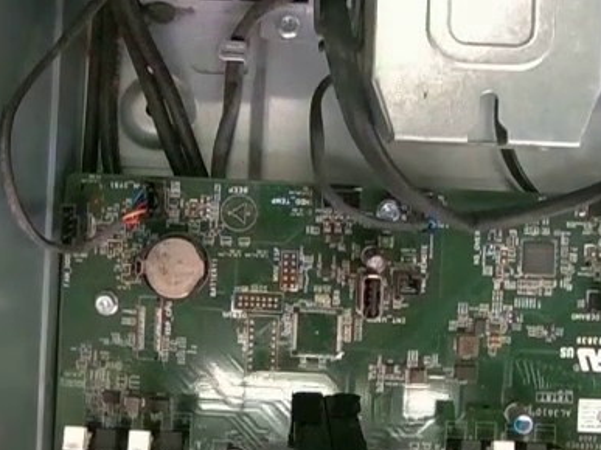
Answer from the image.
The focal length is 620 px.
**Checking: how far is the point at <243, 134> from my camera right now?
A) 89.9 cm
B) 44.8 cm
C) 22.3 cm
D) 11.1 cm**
C) 22.3 cm

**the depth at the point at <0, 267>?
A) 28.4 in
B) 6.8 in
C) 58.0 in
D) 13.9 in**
B) 6.8 in

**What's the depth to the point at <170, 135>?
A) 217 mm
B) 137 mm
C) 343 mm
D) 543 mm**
A) 217 mm

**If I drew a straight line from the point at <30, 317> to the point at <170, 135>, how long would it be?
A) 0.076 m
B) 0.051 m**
A) 0.076 m

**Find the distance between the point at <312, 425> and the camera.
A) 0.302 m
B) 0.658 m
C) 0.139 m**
C) 0.139 m

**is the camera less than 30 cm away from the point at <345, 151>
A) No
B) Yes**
B) Yes

